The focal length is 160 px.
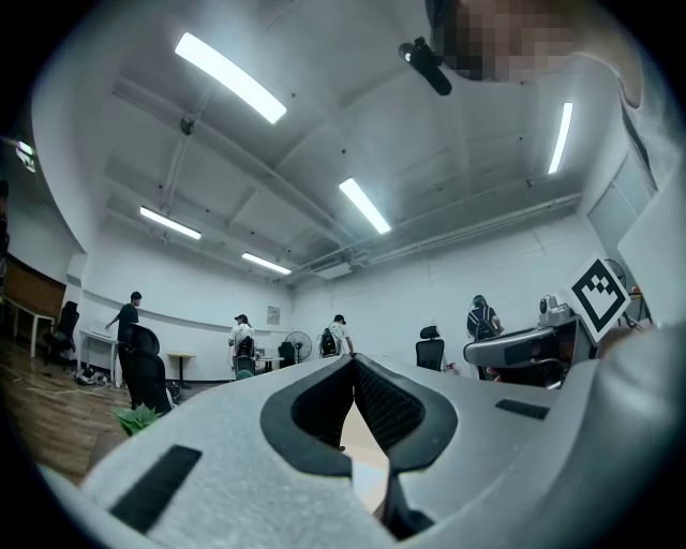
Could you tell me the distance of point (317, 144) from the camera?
196.3 cm

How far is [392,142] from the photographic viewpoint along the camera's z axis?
2.009 m

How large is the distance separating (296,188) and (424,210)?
2.765 meters

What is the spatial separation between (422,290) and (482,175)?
2.732 metres

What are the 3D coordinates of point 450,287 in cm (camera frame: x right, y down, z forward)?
(203.0, 26.5, 296.2)

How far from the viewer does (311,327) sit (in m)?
4.493

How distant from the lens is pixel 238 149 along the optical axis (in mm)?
1600

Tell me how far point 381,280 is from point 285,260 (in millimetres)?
2463

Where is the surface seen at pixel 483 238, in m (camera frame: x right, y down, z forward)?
(2.825, -0.766, 2.812)

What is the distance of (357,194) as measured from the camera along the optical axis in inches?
76.62

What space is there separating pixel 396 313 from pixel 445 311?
3.359 ft

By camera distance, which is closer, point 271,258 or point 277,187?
point 277,187

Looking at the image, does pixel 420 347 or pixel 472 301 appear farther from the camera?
pixel 472 301

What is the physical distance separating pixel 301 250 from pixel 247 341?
252.4 cm

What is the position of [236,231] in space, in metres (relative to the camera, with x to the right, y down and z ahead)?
(-2.434, -0.940, 3.007)

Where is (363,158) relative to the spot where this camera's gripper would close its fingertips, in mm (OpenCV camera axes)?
(213, -1903, 2131)

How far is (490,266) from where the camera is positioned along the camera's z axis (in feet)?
8.636

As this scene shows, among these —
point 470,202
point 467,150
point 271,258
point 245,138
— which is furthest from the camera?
point 271,258

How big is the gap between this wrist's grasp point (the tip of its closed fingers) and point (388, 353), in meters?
3.616

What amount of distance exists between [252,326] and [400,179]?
4.927 m

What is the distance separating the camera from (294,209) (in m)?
2.657

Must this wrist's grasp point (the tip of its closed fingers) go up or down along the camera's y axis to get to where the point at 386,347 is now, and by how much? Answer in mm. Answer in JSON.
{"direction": "down", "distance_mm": 1531}

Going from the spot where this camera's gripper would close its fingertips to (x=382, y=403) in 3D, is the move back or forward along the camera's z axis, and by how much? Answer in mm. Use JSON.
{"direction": "back", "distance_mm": 28}

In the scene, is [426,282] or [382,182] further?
[426,282]

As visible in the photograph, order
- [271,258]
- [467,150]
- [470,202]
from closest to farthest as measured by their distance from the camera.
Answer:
[467,150] < [470,202] < [271,258]

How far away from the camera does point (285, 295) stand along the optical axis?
5033mm

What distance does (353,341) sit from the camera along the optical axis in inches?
146.49
